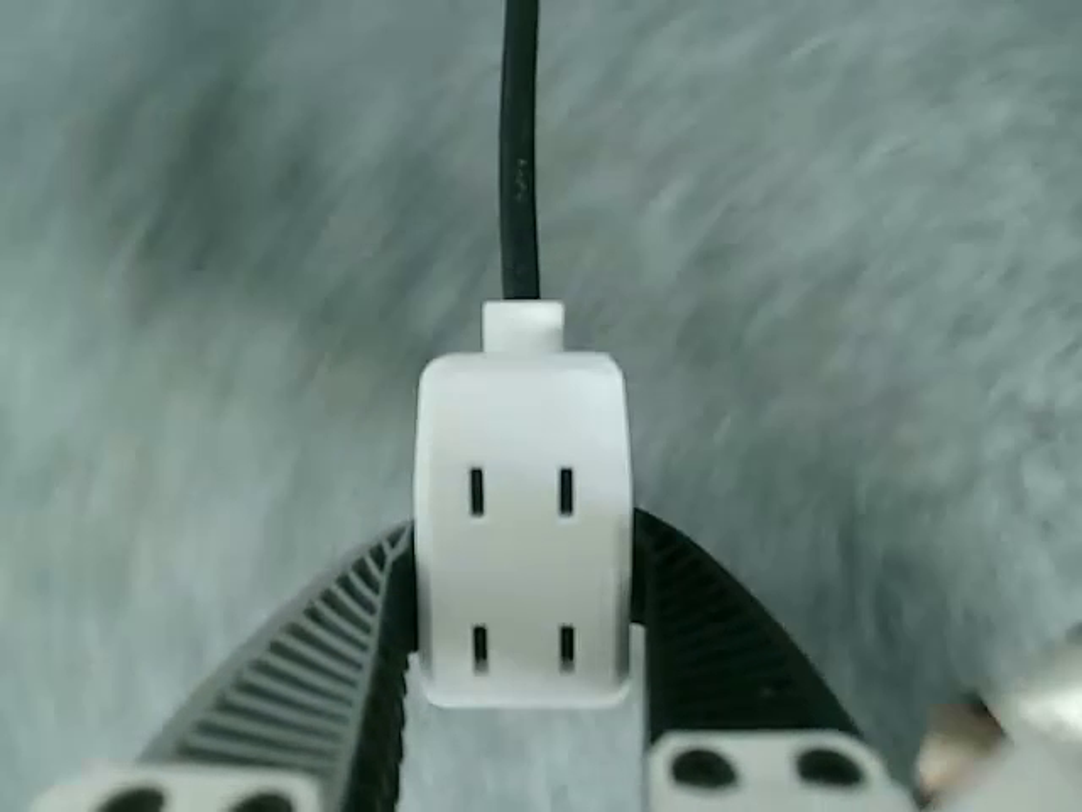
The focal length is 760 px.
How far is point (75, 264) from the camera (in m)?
0.161
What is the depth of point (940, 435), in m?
0.168
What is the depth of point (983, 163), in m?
0.150
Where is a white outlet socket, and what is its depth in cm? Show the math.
Location: (523, 510)
Endpoints: (524, 301), (524, 707)
Size in the image = 707 - 301 = 406 px
Real size ≈ 5.9 cm
Depth = focal length · real size / size in the image = 760 · 5.9 / 406 = 11.0 cm
